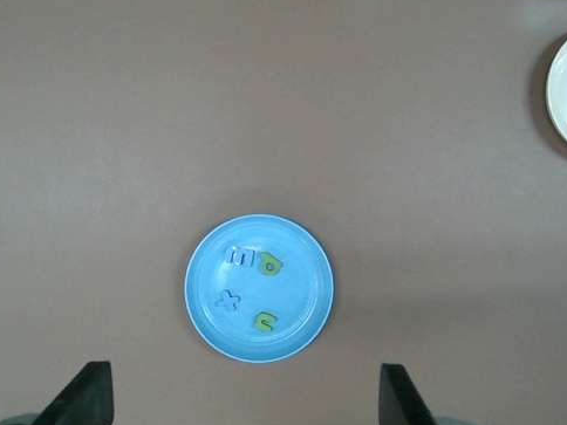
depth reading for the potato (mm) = No potato in this image
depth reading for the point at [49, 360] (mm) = 610
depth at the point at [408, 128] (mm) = 654
